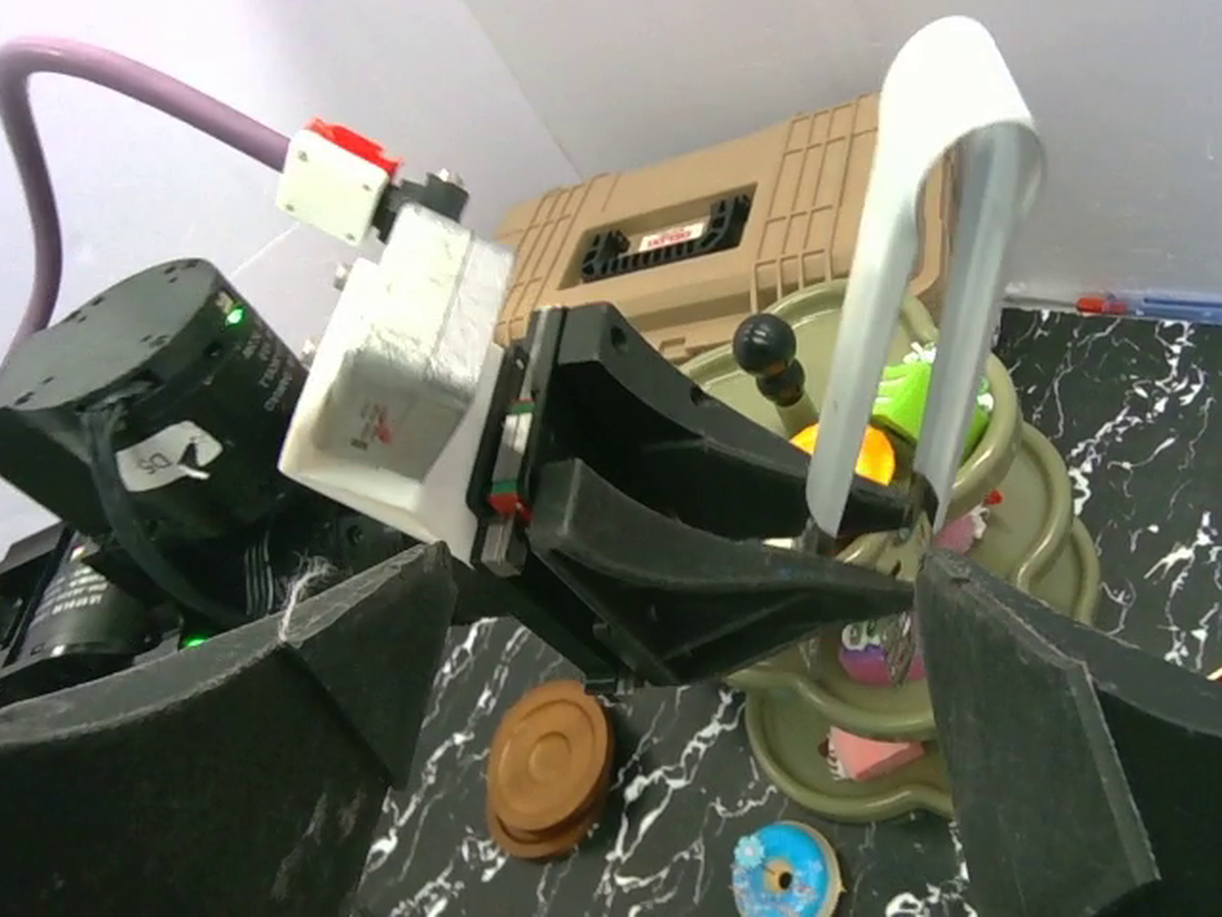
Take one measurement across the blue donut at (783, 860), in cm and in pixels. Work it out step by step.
Actual span ≈ 6.6 cm
Edges: (732, 869), (837, 869)
Span in the image = 837 − 732 = 105 px
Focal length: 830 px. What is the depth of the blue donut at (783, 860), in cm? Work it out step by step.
Depth = focal length × actual span / span in the image = 830 × 6.6 / 105 = 52.2 cm
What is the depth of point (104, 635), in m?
0.233
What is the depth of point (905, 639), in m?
0.428
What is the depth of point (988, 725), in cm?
11.0
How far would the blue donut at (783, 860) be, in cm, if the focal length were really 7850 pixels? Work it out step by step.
Depth = focal length × actual span / span in the image = 7850 × 6.6 / 105 = 493.4 cm
